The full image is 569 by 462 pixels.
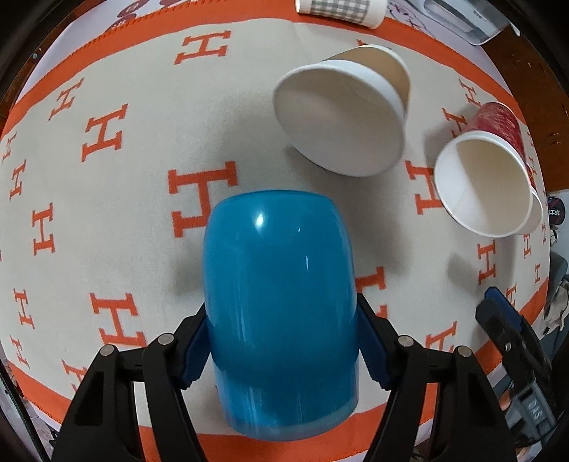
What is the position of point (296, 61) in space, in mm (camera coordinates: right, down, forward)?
(11, -150, 136)

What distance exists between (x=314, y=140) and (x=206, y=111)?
79mm

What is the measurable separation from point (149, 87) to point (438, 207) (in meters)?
0.262

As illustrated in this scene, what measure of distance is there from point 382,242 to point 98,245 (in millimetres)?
204

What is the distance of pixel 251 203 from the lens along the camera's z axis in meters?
0.076

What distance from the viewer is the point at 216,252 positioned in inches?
3.21

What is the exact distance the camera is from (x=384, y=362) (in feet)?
0.211

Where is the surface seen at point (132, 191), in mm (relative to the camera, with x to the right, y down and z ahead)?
(-102, -34, 121)

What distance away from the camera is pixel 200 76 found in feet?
0.415

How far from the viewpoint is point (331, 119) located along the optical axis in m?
0.101

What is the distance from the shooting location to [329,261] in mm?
81

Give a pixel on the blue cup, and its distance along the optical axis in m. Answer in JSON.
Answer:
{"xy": [278, 313], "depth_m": 0.072}

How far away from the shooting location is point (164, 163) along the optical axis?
0.124m

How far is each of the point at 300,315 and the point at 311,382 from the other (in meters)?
0.028

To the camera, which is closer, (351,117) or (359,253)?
(351,117)

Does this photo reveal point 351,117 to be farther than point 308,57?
No

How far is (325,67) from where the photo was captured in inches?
2.73

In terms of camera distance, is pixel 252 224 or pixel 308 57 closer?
pixel 252 224

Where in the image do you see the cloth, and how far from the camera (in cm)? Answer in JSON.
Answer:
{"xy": [142, 213], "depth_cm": 12.2}
